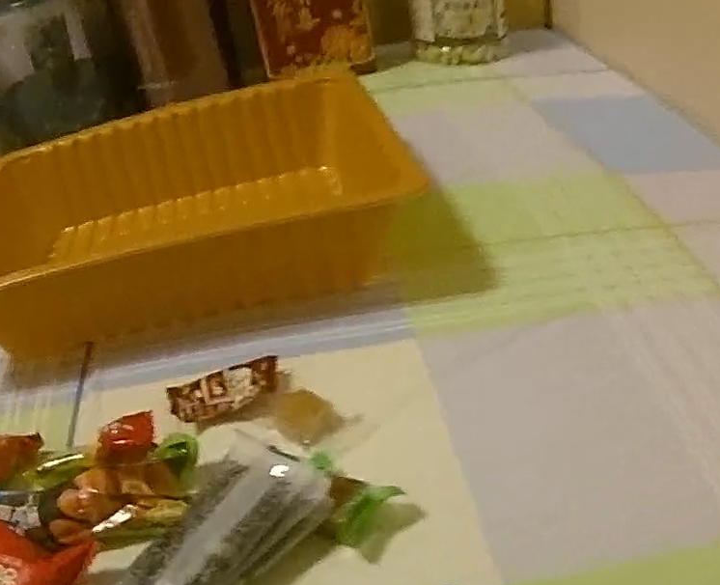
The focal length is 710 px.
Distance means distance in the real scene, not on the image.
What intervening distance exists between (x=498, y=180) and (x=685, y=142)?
0.17 meters

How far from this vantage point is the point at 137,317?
0.37 metres

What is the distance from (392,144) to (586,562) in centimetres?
23.9

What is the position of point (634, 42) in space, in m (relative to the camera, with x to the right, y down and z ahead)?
(0.259, -0.241, 0.618)

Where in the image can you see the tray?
(174, 225)

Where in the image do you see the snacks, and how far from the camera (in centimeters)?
[110, 501], 25.7 centimeters

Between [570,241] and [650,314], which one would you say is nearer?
[650,314]

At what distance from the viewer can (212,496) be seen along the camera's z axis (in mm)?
246

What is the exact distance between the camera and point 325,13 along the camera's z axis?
64.8 cm

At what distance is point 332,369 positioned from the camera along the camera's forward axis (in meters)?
0.34

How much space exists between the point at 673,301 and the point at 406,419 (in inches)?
6.43

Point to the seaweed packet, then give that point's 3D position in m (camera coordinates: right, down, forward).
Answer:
[222, 553], at (-0.045, 0.086, 0.226)

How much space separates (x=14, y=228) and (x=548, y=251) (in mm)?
344

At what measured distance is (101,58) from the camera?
0.64 meters

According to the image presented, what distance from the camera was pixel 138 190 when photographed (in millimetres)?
505

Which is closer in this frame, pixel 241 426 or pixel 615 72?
pixel 241 426

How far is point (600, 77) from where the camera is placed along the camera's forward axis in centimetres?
64.0

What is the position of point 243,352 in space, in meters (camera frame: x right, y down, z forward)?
(-0.058, 0.030, 0.358)

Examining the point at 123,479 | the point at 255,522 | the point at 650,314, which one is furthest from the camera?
the point at 650,314

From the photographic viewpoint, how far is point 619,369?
12.58 inches
